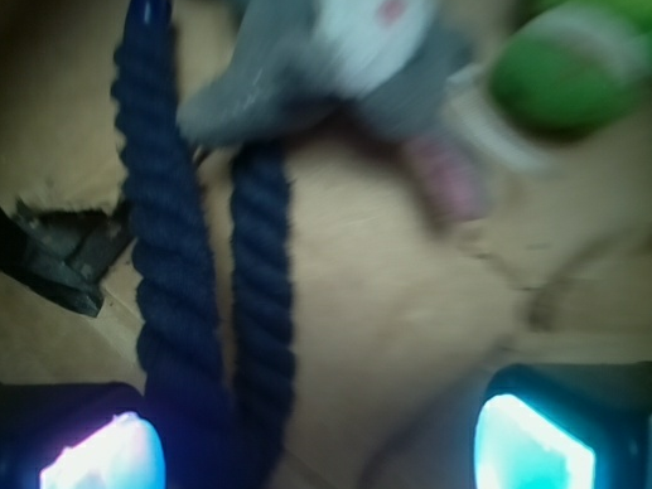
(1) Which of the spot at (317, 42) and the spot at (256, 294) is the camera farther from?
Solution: the spot at (256, 294)
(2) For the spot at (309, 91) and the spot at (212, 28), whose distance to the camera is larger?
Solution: the spot at (212, 28)
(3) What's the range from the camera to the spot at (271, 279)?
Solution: 4.7 inches
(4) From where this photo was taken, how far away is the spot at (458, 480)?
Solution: 5.0 inches
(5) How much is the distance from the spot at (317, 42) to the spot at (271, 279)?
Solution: 2.5 inches
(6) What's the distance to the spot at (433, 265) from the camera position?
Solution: 5.2 inches
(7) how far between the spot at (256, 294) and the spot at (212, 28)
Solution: 3.3 inches
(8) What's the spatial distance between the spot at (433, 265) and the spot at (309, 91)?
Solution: 2.7 inches
